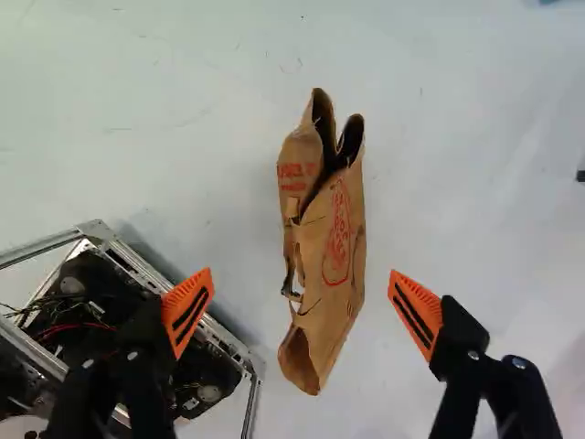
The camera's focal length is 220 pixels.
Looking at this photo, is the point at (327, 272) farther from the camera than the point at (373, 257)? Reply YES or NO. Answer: NO.
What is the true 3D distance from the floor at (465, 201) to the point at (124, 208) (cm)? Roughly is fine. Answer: 84 centimetres.
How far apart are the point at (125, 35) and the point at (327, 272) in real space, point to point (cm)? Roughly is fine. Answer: 62 centimetres.
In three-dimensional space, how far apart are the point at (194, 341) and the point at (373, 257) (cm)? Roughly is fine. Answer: 50 centimetres.
